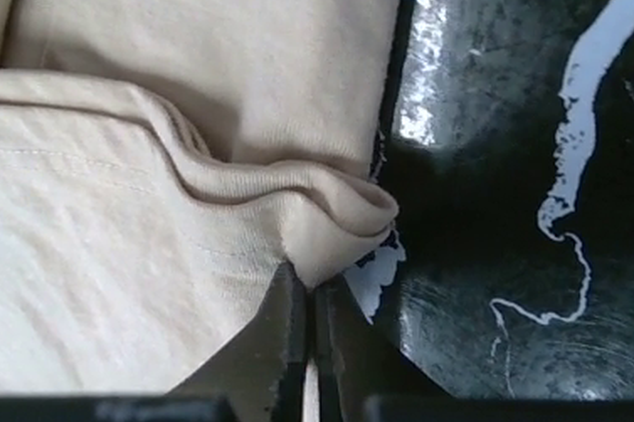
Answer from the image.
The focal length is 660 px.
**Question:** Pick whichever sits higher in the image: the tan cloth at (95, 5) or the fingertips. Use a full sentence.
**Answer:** The tan cloth at (95, 5) is higher in the image.

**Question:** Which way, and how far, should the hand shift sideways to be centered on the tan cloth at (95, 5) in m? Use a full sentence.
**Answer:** Measured sideways from the fingers, the position of the tan cloth is 0.048 m left.

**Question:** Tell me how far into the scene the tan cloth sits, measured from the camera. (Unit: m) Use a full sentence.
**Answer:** The camera is separated from the tan cloth by 0.145 m.

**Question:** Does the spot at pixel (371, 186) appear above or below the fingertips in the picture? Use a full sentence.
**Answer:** The spot at pixel (371, 186) appears above the fingertips in the picture.

